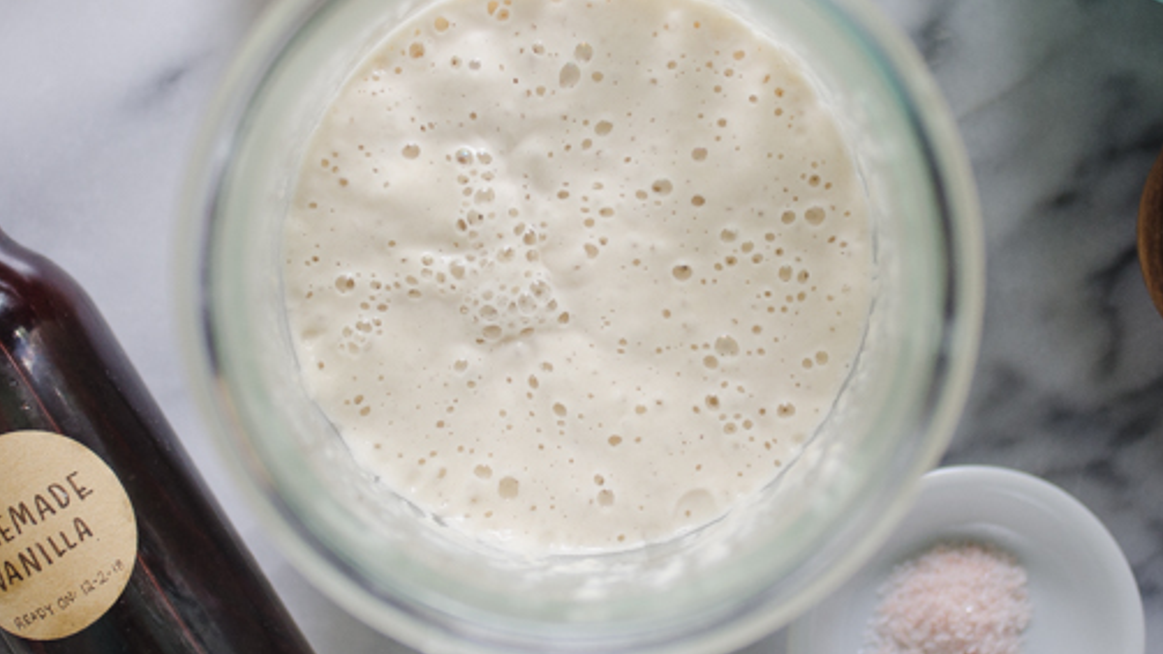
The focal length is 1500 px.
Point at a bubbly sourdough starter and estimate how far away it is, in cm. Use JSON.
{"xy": [576, 262], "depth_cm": 25.3}
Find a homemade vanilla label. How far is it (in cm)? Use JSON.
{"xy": [38, 532], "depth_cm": 26.7}
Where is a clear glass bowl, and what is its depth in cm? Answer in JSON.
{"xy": [699, 562], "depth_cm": 25.8}
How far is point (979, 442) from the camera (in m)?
0.32
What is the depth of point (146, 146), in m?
0.32
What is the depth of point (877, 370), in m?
0.25
